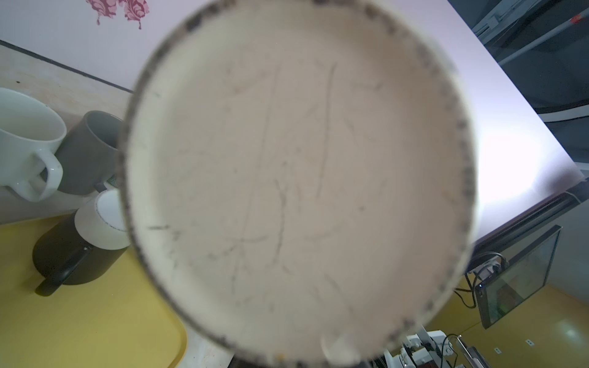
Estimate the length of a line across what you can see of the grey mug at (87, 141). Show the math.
Actual size ≈ 13.2 cm
Endpoints: (80, 194), (92, 111)
Size in the image = √((92 - 80)² + (194 - 111)²) = 84 px
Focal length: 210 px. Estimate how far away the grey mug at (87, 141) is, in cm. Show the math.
Distance from the camera = focal length · actual size / size in the image = 210 · 13.2 / 84 = 33.0 cm
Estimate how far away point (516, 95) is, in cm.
61.6
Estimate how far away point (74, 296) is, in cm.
26.8
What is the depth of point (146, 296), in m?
0.337
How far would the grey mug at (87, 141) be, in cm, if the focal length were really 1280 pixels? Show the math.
Distance from the camera = focal length · actual size / size in the image = 1280 · 13.2 / 84 = 201.1 cm
